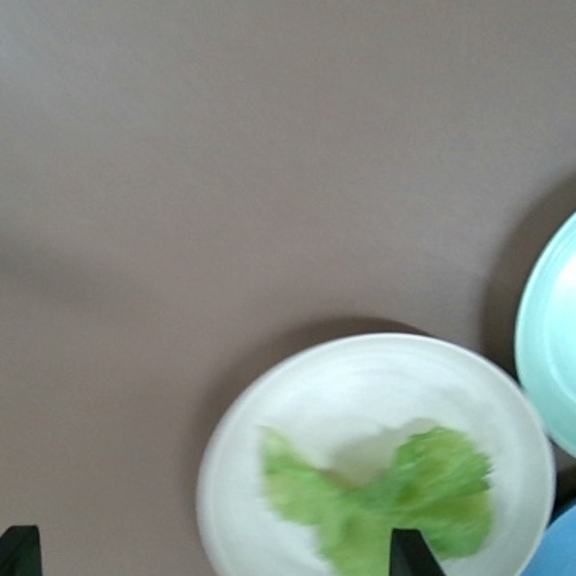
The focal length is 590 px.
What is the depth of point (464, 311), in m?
0.38
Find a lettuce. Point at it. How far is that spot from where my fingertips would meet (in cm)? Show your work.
Where the fingertips would meet: pixel (214, 562), depth ≈ 16.4 cm
Lettuce: pixel (384, 492), depth ≈ 39.6 cm
Ahead = object depth - fingertip depth = 39.6 - 16.4 = 23.2 cm
Right of the fingertips ≈ 10.0 cm
Down from the fingertips ≈ 4.1 cm
Total distance = √(ahead² + right² + down²) = √(23.2² + 10.0² + 4.1²) = 25.6 cm
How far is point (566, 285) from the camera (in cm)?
36.0
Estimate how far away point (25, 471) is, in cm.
40.4
